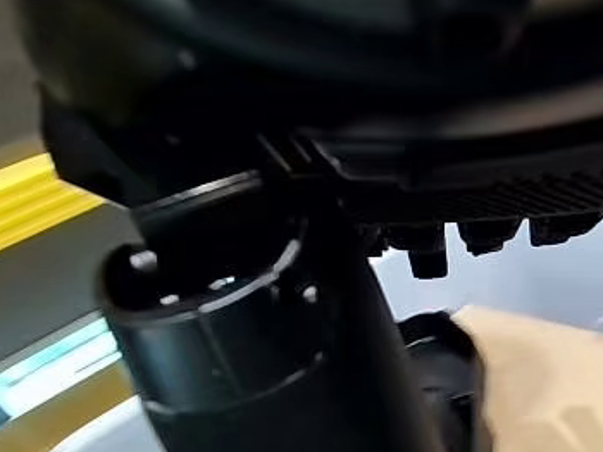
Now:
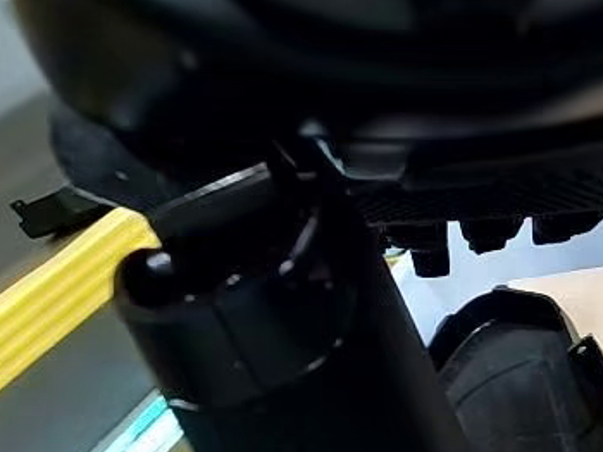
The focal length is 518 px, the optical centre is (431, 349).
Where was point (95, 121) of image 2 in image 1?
on the gripper
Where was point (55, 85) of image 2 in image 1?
on the gripper
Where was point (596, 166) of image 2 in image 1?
on the gripper
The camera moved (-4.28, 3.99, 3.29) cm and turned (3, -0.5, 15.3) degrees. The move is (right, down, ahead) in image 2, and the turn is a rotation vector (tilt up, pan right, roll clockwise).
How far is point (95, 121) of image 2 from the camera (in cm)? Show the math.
Match in image 1: it moves with the camera, so can't triangulate
Depth by eye ≈ 5.4 cm
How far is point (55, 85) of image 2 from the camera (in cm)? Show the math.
Match in image 1: it moves with the camera, so can't triangulate
Depth by eye ≈ 5.3 cm
